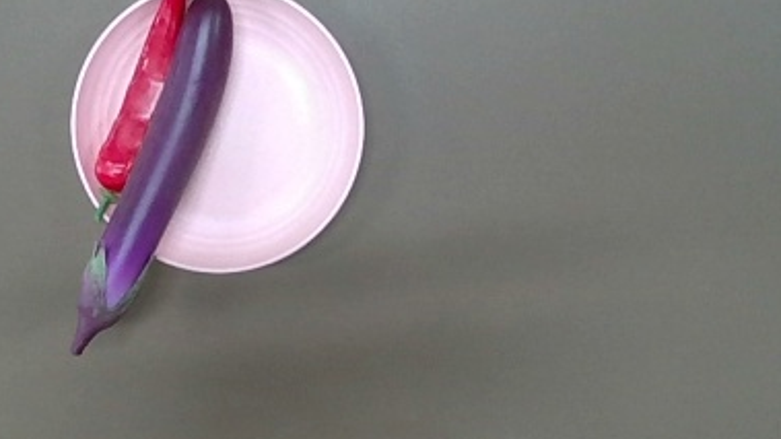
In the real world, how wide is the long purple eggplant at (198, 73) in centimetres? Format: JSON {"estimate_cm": 3.4}
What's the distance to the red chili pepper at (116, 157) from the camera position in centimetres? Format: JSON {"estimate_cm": 53.4}
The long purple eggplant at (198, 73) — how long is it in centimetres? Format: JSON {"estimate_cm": 23.5}
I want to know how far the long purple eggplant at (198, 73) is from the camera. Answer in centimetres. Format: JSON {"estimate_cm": 51.1}
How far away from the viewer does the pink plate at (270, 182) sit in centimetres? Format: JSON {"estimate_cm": 55.3}
